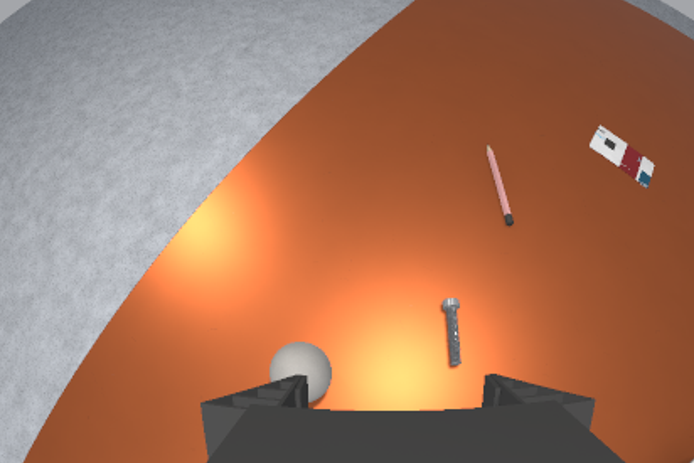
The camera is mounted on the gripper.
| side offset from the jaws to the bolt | Right 46 mm. |
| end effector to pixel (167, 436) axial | 64 mm. |
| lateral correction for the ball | Left. |
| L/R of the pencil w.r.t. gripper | Right. |
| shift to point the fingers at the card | Right 283 mm, then up 162 mm. |
